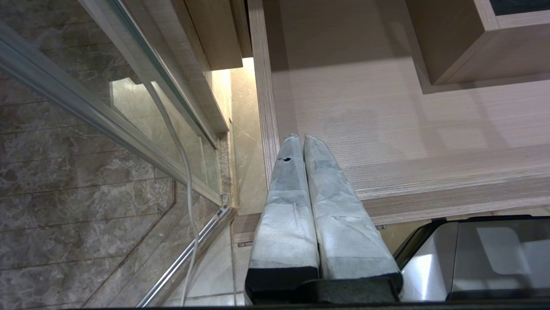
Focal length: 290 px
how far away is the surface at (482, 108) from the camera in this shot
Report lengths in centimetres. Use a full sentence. From the lens, the surface at (482, 108) is about 42.4 cm away.
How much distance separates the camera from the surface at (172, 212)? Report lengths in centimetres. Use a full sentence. Measured from the camera, the surface at (172, 212) is 61.0 cm away.
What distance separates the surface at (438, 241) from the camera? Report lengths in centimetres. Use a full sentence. The distance between the lens and the surface at (438, 241) is 38.3 cm.
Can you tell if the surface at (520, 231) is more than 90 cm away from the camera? No
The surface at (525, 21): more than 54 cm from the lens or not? No
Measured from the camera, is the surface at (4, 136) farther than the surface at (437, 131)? Yes
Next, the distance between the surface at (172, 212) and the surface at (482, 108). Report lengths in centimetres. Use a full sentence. The distance of the surface at (172, 212) from the surface at (482, 108) is about 60.4 cm.
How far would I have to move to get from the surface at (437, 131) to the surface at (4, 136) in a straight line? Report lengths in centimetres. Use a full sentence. Measured in 3D, the distance from the surface at (437, 131) to the surface at (4, 136) is 93.4 cm.
